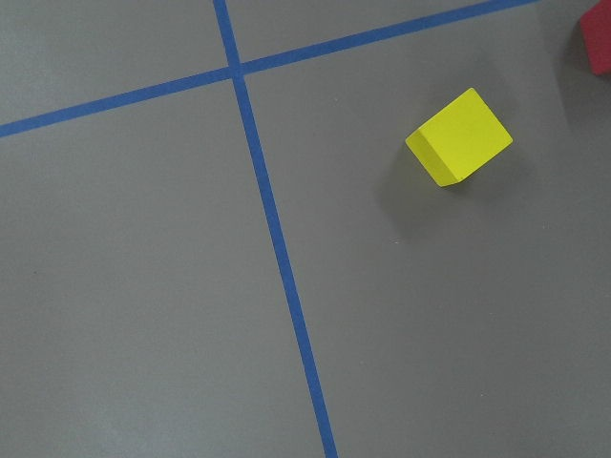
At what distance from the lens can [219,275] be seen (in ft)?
1.23

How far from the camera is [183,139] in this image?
0.37 metres

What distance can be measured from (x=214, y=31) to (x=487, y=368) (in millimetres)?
365

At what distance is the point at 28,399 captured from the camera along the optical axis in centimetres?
38.0

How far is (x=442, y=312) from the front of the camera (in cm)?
37.4

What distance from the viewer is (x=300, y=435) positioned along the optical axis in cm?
37.8

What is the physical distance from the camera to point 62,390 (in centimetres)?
37.9

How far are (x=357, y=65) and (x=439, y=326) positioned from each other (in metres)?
0.23

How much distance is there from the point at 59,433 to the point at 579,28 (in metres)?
0.56

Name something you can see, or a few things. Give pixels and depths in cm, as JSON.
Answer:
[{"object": "yellow block", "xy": [459, 136], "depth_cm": 31.9}]

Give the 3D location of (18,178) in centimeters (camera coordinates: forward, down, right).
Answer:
(37.4, -4.4, -24.3)

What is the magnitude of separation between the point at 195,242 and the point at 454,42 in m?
0.27

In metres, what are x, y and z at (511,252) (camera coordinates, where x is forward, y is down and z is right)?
(0.371, 0.018, 0.172)

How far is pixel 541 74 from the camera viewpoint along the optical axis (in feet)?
1.21

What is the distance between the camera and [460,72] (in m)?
0.37
